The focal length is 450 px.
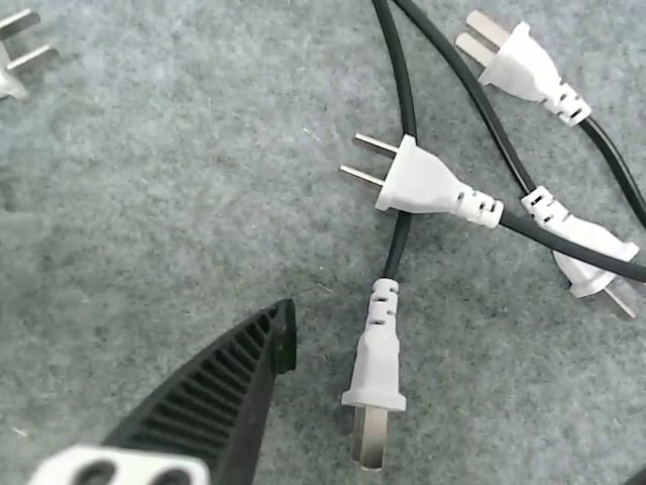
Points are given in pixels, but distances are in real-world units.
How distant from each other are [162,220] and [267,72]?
66 millimetres

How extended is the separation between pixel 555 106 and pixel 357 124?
7.3 cm

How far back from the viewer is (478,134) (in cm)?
17.1

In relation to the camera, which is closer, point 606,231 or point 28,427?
point 28,427

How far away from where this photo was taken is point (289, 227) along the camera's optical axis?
6.04 inches

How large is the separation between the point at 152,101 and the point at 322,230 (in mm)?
74

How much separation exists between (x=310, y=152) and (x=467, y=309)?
0.253 ft

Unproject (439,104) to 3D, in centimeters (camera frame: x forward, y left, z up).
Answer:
(17.2, -4.1, 5.2)

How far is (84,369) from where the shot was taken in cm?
13.6

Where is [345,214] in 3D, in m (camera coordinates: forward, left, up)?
(0.157, -0.005, 0.010)

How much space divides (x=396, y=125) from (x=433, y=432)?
0.348 ft

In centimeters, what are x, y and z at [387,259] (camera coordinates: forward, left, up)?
(15.6, -1.9, -0.5)

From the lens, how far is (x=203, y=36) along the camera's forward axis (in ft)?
0.54

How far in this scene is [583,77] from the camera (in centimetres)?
18.3

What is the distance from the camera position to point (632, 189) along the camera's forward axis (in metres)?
0.17

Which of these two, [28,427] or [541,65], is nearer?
[28,427]

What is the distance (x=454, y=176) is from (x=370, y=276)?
0.04 m

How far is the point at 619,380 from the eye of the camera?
0.514 ft

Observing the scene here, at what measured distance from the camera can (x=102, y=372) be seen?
0.447ft

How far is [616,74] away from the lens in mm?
185
